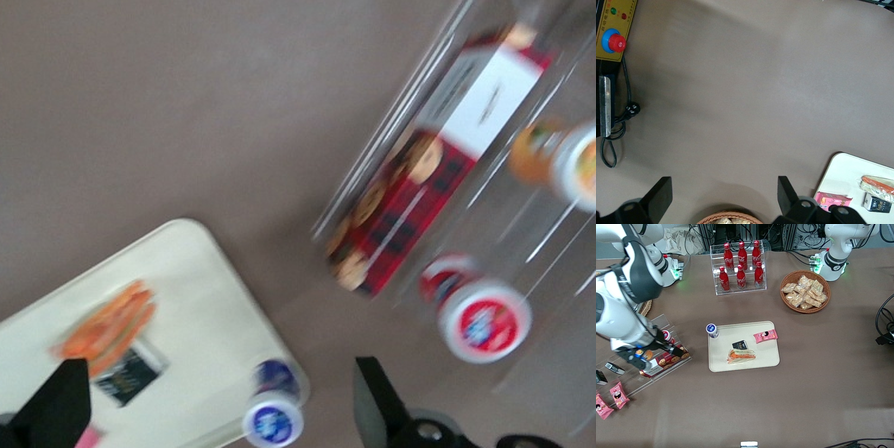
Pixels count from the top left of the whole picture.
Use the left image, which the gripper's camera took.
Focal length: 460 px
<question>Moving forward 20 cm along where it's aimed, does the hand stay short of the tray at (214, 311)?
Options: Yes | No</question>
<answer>Yes</answer>
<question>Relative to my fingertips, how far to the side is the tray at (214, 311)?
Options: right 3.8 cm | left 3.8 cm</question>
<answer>left 3.8 cm</answer>
